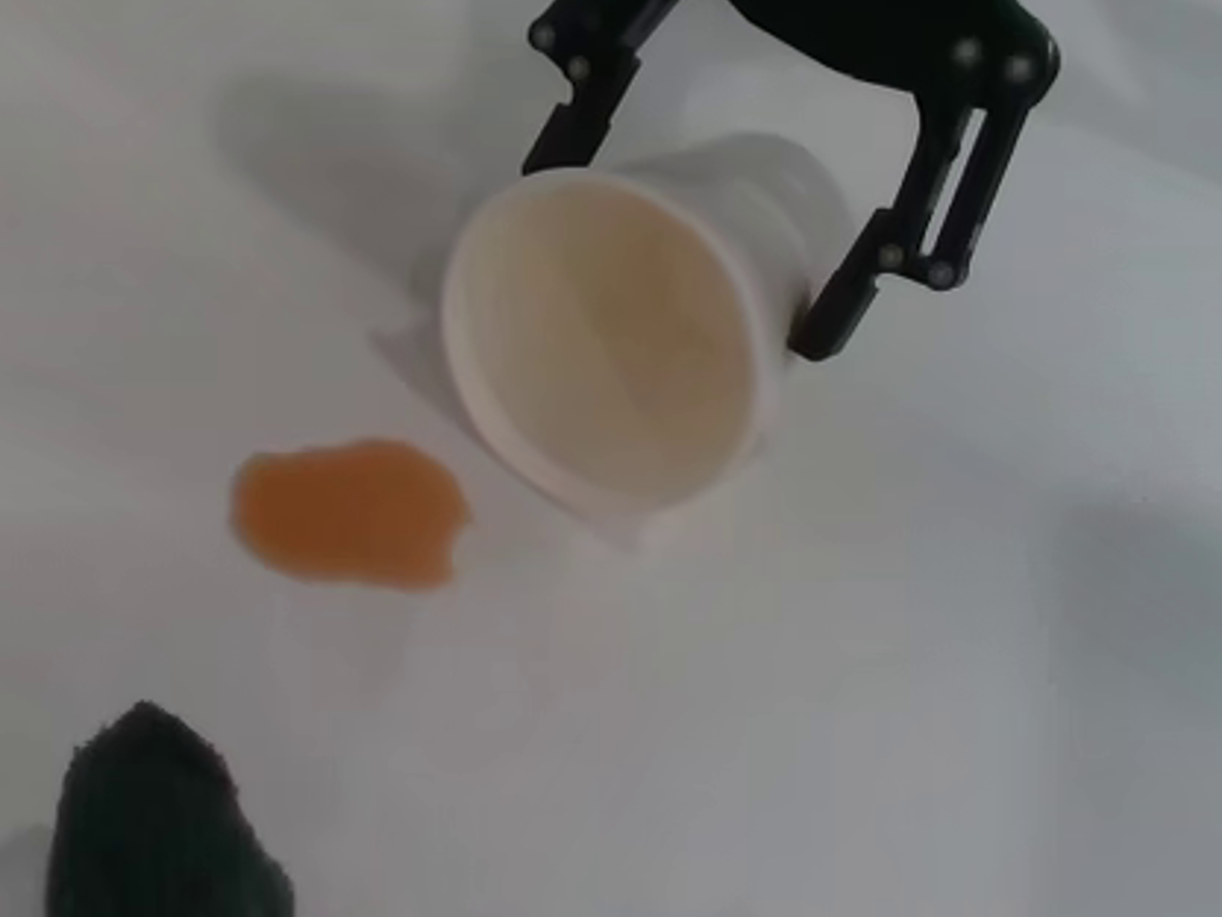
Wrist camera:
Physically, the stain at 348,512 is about 4.7 cm in length.
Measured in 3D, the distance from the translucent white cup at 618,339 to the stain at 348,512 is 7.2 cm.
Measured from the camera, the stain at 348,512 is 34.8 cm away.
